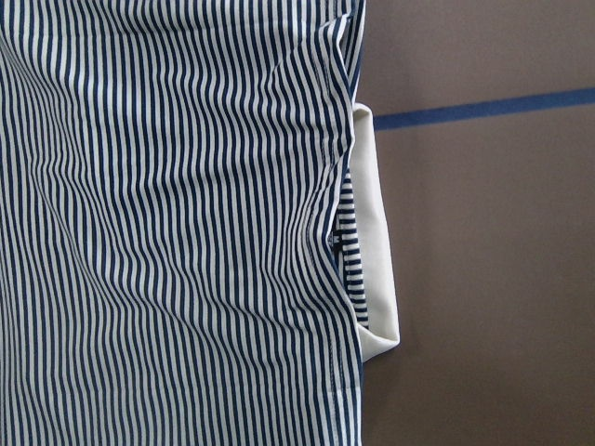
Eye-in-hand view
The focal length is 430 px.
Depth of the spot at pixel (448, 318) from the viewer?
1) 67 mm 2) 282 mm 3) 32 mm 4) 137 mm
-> 2)
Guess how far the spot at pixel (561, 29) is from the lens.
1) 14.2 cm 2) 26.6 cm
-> 2)
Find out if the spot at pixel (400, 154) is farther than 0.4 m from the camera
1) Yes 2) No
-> 2)
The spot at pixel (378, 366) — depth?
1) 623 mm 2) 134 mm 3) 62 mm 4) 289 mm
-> 4)
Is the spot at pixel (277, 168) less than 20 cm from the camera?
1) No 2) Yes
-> 1)
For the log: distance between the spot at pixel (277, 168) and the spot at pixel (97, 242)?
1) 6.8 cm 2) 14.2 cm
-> 2)
